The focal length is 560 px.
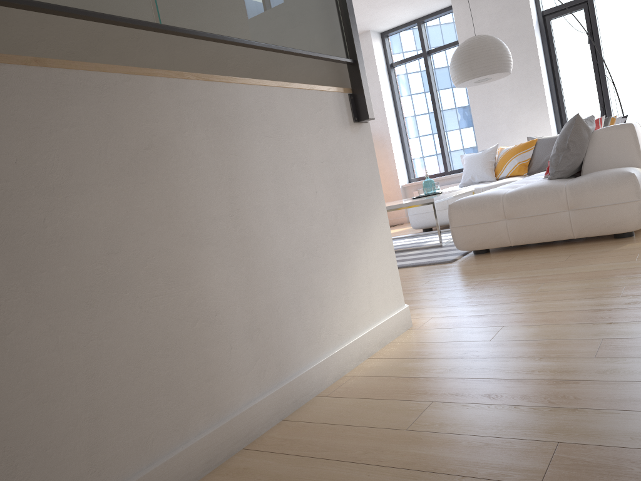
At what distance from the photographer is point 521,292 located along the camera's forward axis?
266cm

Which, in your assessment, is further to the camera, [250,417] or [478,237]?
[478,237]

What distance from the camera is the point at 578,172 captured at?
4441 millimetres

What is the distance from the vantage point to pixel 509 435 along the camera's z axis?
1.30 m

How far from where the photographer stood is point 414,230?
7186 millimetres

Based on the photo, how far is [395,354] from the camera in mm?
2097

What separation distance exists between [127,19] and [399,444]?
1241mm

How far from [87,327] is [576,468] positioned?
107 centimetres

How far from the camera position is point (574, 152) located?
12.7 feet

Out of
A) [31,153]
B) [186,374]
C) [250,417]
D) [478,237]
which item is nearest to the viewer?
[31,153]

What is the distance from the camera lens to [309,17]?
205 cm

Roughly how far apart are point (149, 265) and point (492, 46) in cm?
475

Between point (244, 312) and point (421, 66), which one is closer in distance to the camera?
point (244, 312)

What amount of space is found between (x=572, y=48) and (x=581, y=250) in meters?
5.06

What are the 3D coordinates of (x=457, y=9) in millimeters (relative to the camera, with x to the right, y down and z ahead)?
(1903, -3194, 7687)

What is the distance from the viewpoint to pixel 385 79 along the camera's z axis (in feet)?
28.4

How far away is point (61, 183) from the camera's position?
121 centimetres

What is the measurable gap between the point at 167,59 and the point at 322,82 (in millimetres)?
639

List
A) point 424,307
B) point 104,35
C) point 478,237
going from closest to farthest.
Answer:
point 104,35
point 424,307
point 478,237

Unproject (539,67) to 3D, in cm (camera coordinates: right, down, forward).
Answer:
(286, -225, 724)

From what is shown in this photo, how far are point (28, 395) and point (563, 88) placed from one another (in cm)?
789

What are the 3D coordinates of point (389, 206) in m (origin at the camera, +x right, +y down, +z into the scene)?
(0.63, -0.31, 5.11)

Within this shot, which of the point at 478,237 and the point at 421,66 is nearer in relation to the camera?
the point at 478,237
